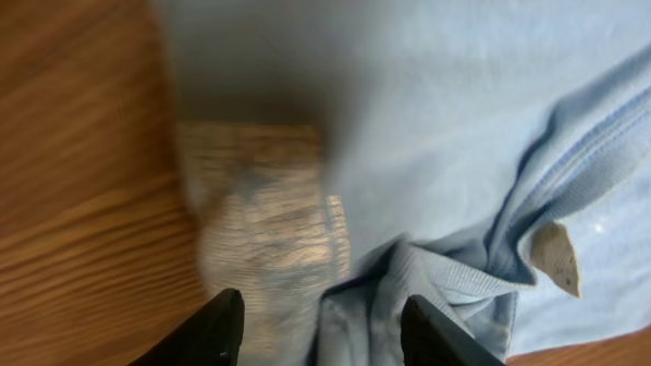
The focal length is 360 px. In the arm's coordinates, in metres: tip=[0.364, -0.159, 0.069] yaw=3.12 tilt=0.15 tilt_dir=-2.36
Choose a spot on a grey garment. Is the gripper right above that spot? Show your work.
Grey garment: at (444, 76)
Where the gripper would land: (314, 252)
Error right in the picture ≈ 0.042 m
Error up in the picture ≈ 0.058 m
Picture right, in the arm's axes = (cos(yaw), sin(yaw)) = (cos(3.12), sin(3.12)) = (-1.000, 0.022)
Picture up, in the arm's axes = (-sin(yaw), cos(yaw)) = (-0.022, -1.000)
Move = error right · picture right + error up · picture up = 0.042 · (-1.000, 0.022) + 0.058 · (-0.022, -1.000) = (-0.043, -0.057) m
Target = tip + move = (0.364, -0.159) + (-0.043, -0.057) = (0.321, -0.216) m
Distance to move = √((-0.043)² + (-0.057)²) = 0.071 m
Lined up (within 0.02 m)? 0.071 ≥ 0.02, so no
